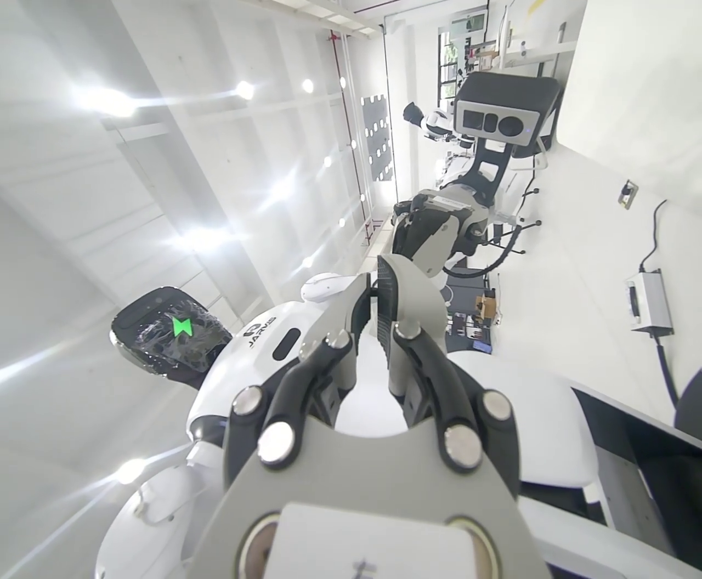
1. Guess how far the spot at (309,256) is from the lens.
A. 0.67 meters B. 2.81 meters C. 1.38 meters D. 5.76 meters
D
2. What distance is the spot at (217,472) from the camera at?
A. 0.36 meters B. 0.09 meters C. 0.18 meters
A
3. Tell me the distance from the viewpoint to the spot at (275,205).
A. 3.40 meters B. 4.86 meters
B
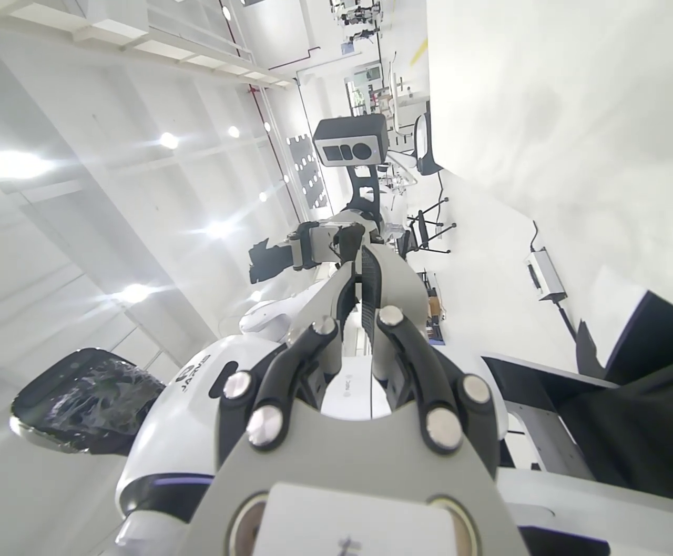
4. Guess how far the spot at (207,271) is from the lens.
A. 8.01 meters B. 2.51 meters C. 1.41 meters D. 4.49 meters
D
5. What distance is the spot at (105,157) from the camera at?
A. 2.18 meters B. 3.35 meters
B
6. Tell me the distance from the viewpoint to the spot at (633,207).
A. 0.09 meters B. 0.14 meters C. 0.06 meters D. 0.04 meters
B
